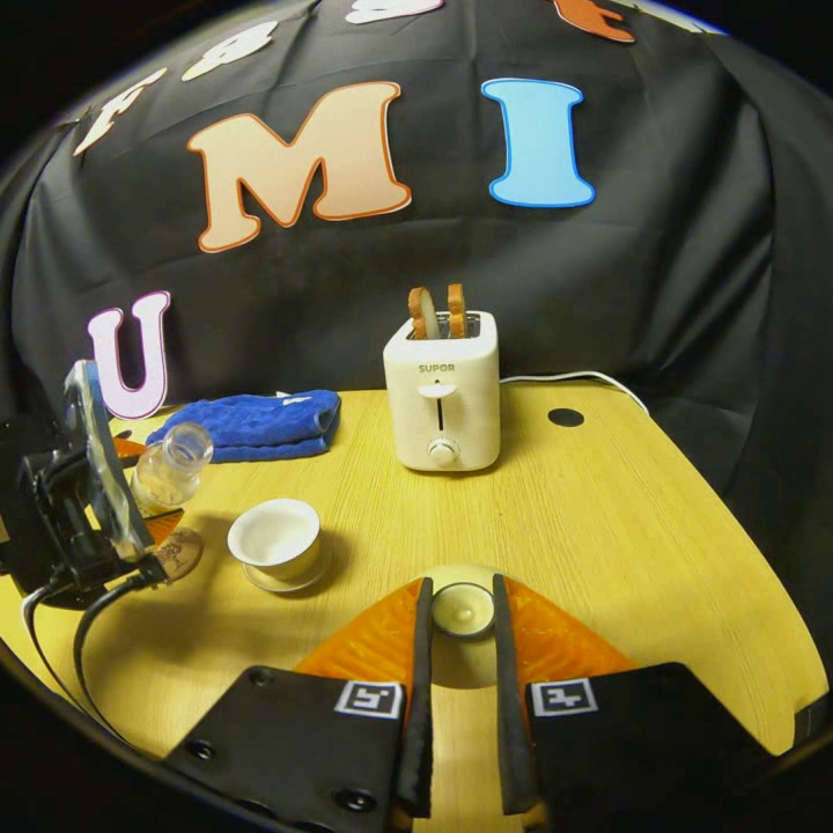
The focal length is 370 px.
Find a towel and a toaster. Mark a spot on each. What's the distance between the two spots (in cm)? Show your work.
Towel: at (259, 426), depth ~ 49.9 cm
Toaster: at (440, 368), depth ~ 36.7 cm
Gap across the image ~ 29.2 cm
Depth gap = 49.9 - 36.7 = 13.2 cm
Total distance = sqrt(gap across the image**2 + depth gap**2) = sqrt(29.2**2 + 13.2**2) = 32.0 cm
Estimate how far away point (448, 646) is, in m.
0.11
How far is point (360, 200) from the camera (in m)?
0.47
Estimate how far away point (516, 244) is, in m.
0.52
